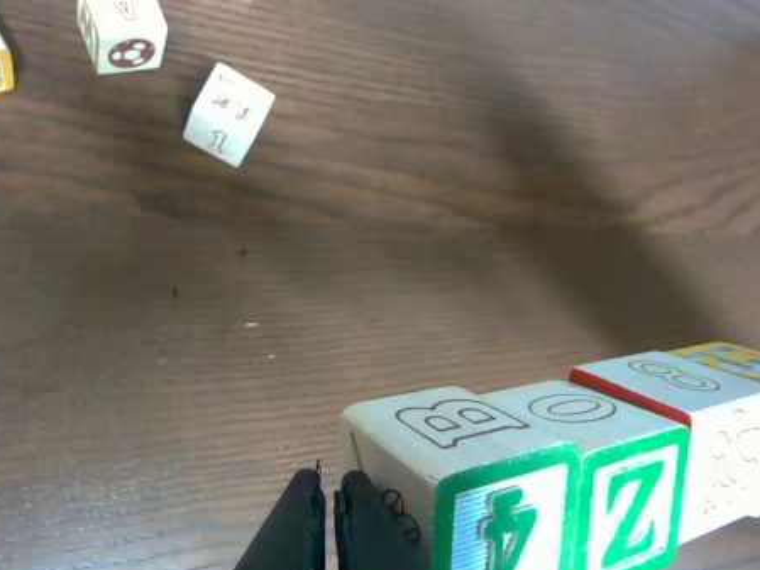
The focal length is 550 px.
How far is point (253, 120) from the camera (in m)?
0.251
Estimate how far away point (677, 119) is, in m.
0.452
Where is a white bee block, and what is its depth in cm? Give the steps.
Pixel: (234, 102)
Opposite edges: (208, 150), (248, 78)
Size in pixels = sqrt((248 - 208)^2 + (150 - 78)^2) = 82 px
Actual size: about 3.8 cm
Distance from the camera = focal length * actual size / size in pixels = 550 * 3.8 / 82 = 25.5 cm
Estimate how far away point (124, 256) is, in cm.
24.4
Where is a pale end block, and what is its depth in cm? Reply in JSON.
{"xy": [474, 472], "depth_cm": 8.0}
